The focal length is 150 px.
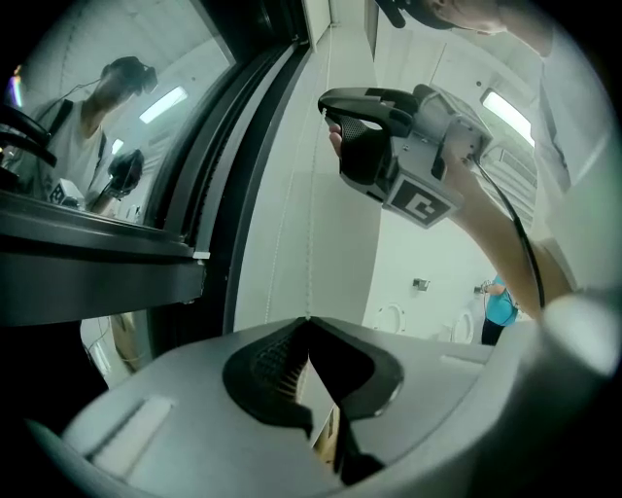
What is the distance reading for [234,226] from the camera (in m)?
0.231

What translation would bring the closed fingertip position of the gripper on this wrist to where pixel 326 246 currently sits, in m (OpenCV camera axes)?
(0.019, -0.056, 0.132)

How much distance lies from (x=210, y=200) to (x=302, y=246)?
17.0 cm

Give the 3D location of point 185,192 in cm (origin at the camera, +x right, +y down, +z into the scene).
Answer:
(-20.5, -9.2, 19.0)

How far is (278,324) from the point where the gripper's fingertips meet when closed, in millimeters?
34

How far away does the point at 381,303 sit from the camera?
173.7 cm

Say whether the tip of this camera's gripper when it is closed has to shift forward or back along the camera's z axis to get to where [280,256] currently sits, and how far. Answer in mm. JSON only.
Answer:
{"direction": "forward", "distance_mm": 140}

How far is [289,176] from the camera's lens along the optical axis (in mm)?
262

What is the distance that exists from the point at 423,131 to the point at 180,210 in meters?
0.329

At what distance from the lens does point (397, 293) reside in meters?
1.722

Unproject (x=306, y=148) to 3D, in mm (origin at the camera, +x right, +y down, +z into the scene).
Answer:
(-6, -202, 264)

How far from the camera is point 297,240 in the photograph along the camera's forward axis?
9.88 inches

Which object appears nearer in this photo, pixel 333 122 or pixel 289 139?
pixel 333 122

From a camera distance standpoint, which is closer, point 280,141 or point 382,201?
point 382,201

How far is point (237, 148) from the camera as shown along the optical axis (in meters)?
0.223

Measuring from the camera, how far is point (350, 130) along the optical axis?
146 millimetres

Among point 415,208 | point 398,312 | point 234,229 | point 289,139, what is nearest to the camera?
point 415,208

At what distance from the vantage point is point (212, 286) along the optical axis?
0.755 feet

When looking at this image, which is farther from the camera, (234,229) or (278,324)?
(234,229)

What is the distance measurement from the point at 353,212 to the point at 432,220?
13.6 centimetres

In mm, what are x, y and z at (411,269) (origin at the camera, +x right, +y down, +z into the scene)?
(1362, 295, 1719)

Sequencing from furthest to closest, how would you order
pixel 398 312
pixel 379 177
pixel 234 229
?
pixel 398 312, pixel 234 229, pixel 379 177

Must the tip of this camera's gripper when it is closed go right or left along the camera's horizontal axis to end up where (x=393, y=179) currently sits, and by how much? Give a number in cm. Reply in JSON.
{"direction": "right", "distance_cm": 6.8}

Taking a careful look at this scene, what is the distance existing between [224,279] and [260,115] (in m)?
0.344

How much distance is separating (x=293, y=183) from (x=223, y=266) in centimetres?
19.5

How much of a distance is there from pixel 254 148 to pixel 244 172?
55 mm

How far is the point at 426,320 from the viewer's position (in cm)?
162.8
